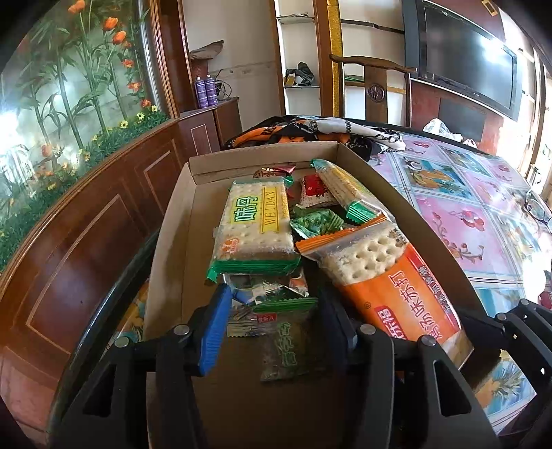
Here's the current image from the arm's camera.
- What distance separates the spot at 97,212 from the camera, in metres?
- 0.618 metres.
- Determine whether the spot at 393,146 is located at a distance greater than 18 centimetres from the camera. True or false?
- True.
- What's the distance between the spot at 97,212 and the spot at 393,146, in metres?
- 0.972 metres.
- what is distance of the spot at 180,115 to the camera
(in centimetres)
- 103.9 centimetres.
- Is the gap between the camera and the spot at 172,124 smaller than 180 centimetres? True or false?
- True.
